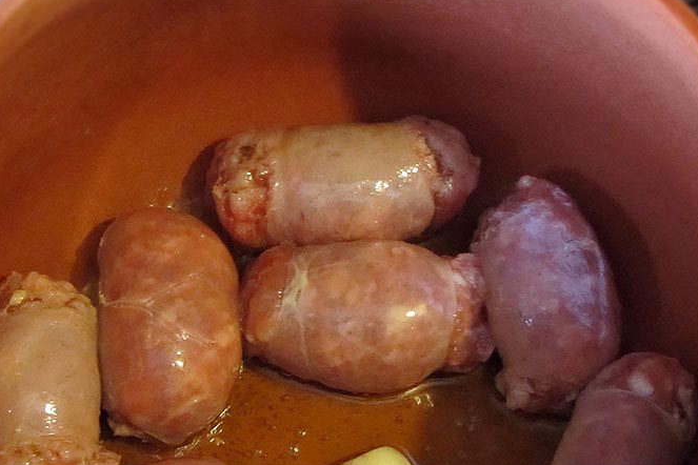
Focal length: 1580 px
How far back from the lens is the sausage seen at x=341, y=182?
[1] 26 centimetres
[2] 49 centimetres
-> 2
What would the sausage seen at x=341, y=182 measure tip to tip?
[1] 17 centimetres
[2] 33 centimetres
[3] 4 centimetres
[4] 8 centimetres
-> 4
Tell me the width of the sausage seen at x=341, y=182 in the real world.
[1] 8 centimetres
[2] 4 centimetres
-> 2
